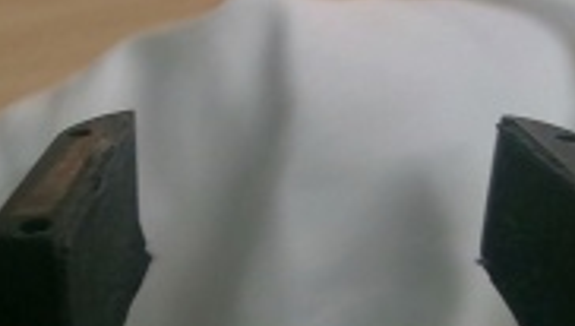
Operator: What distance is the point at <48, 178> from the camera at?
(a) 82 mm
(b) 181 mm
(c) 37 mm
Robot: (a) 82 mm
Operator: What distance is the point at <563, 204> from the camera at?
(a) 35 mm
(b) 88 mm
(c) 55 mm
Robot: (b) 88 mm
Operator: What distance is the point at <26, 251> from the camera at?
(a) 9 mm
(b) 70 mm
(c) 35 mm
(d) 18 mm
Robot: (b) 70 mm
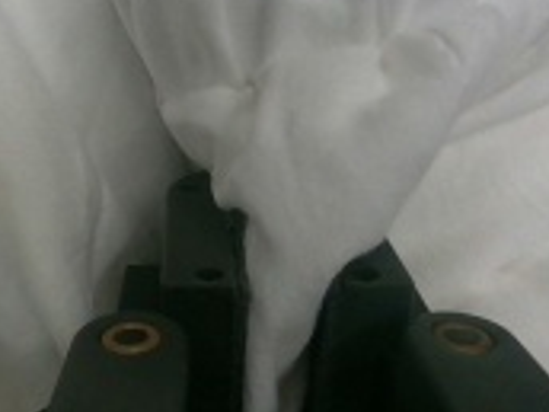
Operator: What distance is the point at <116, 4> from the camera at?
(a) 221 mm
(b) 108 mm
Robot: (b) 108 mm
Operator: What distance is the garment at pixel <282, 167> from the camera at?
(a) 23 mm
(b) 46 mm
(c) 11 mm
(d) 93 mm
Robot: (d) 93 mm
Operator: What distance is the point at <260, 397> from the camera at?
(a) 18 mm
(b) 186 mm
(c) 40 mm
(d) 86 mm
Robot: (d) 86 mm
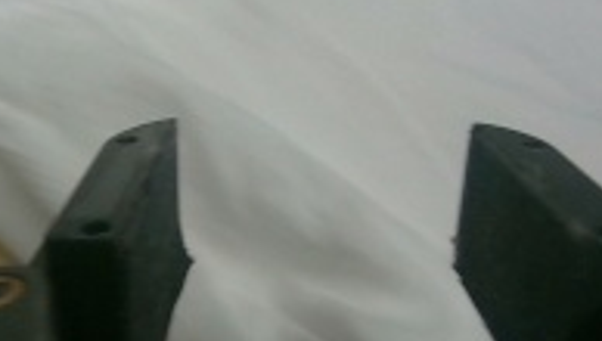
Operator: What distance is the cloth at pixel <411, 17> from the camera at?
(a) 245 mm
(b) 497 mm
Robot: (a) 245 mm
Operator: What distance is the point at <370, 218> from the camera at?
(a) 92 mm
(b) 184 mm
(c) 367 mm
(d) 733 mm
Robot: (b) 184 mm
Operator: What distance is the point at <557, 119> from the camera at?
(a) 370 mm
(b) 235 mm
Robot: (b) 235 mm
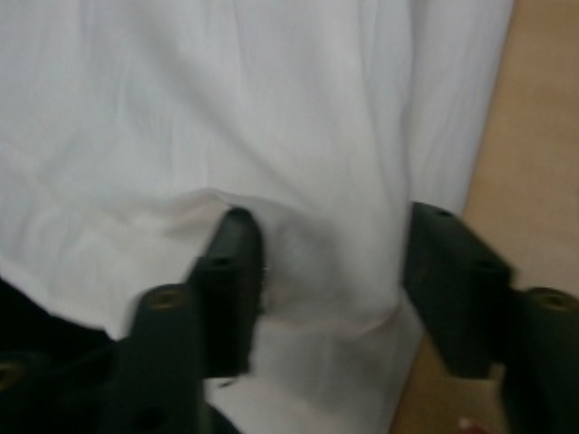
Operator: What distance is the hem at pixel <312, 272> from the camera at?
(a) 59 mm
(b) 32 mm
(c) 109 mm
(d) 18 mm
Robot: (c) 109 mm
Operator: What distance is the point at <170, 273> from the camera at?
(a) 141 mm
(b) 55 mm
(c) 35 mm
(d) 88 mm
Robot: (a) 141 mm
Operator: What distance is the point at <299, 322> from the camera at?
(a) 113 mm
(b) 415 mm
(c) 59 mm
(d) 217 mm
Robot: (a) 113 mm
